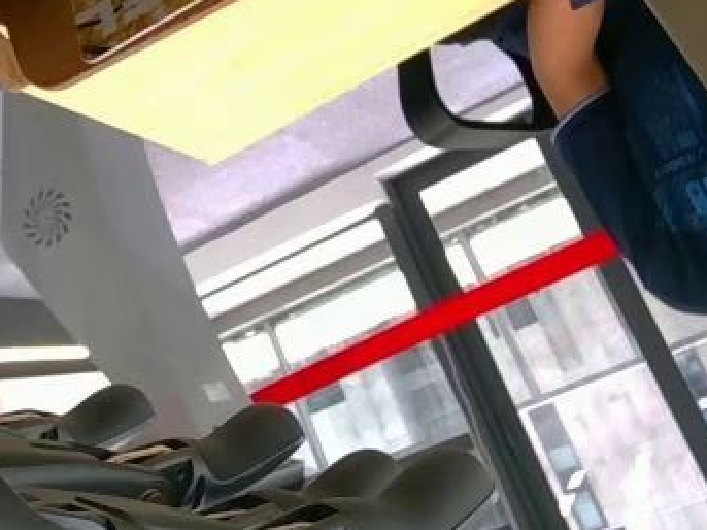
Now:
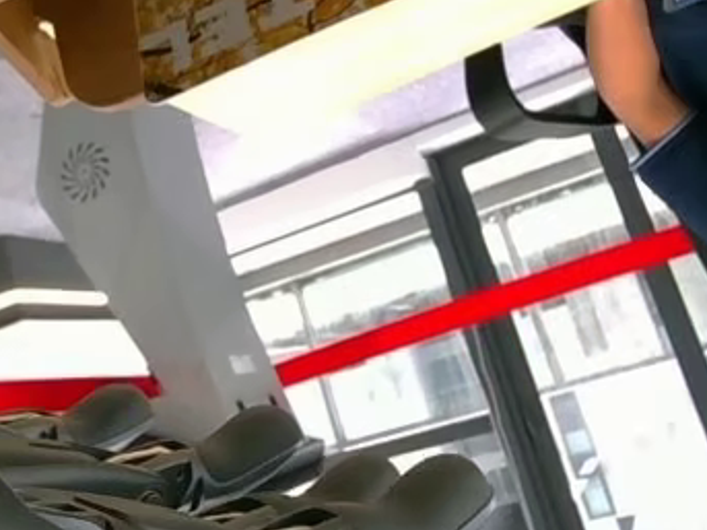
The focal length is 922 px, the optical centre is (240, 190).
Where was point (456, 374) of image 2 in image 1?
[436, 401]
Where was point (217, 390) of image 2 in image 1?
[194, 420]
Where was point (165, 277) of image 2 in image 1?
[135, 314]
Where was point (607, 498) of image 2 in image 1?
[597, 511]
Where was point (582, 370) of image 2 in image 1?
[557, 382]
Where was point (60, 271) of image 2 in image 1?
[33, 327]
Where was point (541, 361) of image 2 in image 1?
[516, 377]
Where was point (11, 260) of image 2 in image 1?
out of view
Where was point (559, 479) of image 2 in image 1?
[546, 494]
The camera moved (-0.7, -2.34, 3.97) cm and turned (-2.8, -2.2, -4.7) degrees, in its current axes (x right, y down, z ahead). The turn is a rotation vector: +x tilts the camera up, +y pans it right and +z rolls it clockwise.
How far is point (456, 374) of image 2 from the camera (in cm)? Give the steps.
Same point in image 1: (436, 401)
Lens distortion: small
Without the rotation = (436, 401) rotated by (2.8, 2.2, 4.7) degrees = (455, 372)
Disparity in y = 372 - 374 = -2 px, too small to triangulate
Depth by eye ~ 355.2 cm
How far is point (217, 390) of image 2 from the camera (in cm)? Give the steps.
Same point in image 1: (194, 420)
Lens distortion: small
Without the rotation = (194, 420) rotated by (2.8, 2.2, 4.7) degrees = (213, 369)
Disparity in y = 369 - 390 = -21 px
Pixels from centre = 369 - 190 = 179 px
Depth = (focal length * move down - pixels from centre * move ahead) / disparity = (922 * (-2.34) - 179 * 3.97) / (-21) = (-2157.48 - 710.63) / (-21) = -2868.11 / (-21) = 136.6 cm
